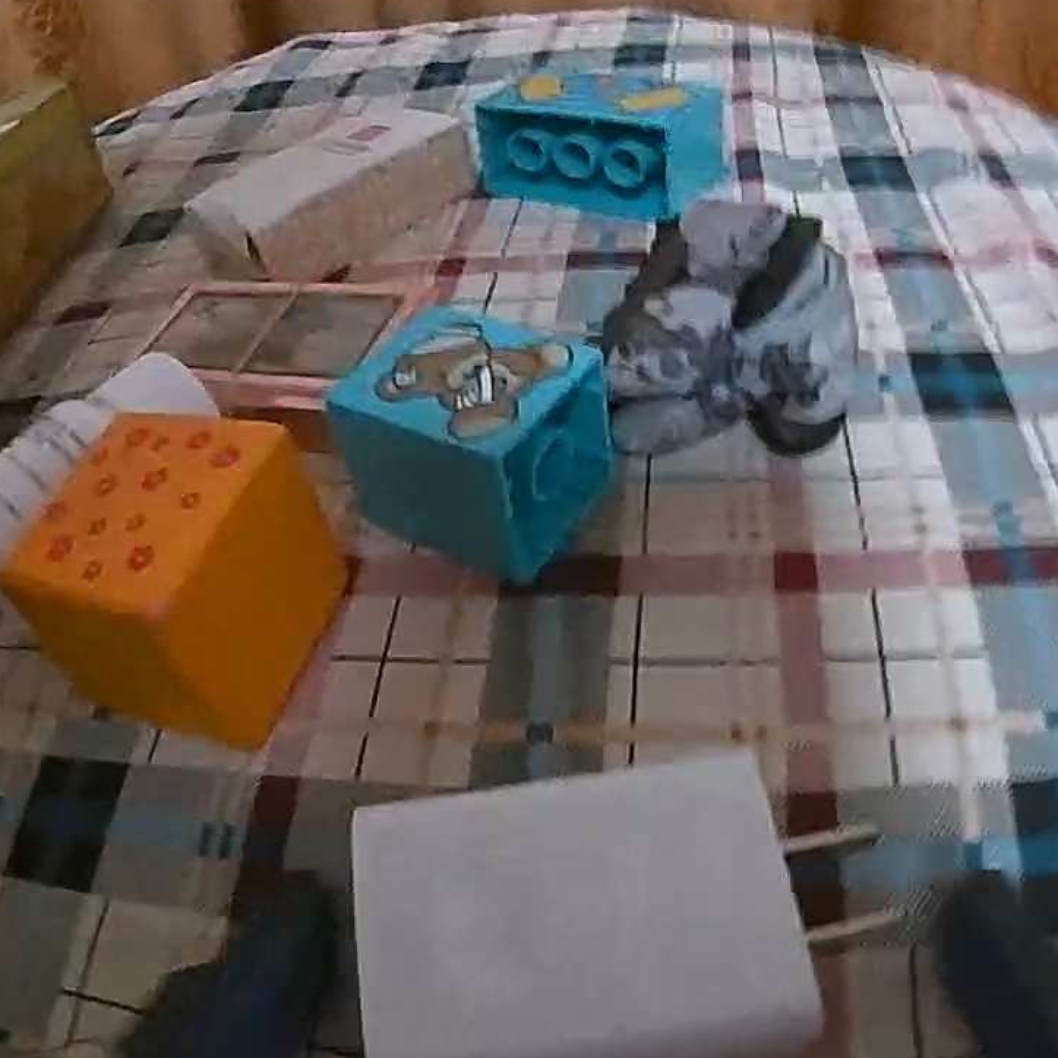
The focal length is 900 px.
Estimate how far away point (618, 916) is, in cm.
10.0
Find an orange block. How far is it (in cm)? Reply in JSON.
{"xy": [174, 574], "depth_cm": 11.2}
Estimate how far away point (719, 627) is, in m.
0.149
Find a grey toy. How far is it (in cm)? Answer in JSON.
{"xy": [745, 332], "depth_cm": 15.3}
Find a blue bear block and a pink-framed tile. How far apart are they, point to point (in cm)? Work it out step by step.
Blue bear block: at (467, 449), depth ≈ 13.4 cm
Pink-framed tile: at (291, 332), depth ≈ 18.2 cm
Gap in the image plane ≈ 6.4 cm
Depth gap = 18.2 - 13.4 = 4.8 cm
Distance = sqrt(gap in the image plane^2 + depth gap^2) = sqrt(6.4^2 + 4.8^2) = 8.0 cm
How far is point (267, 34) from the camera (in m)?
0.410
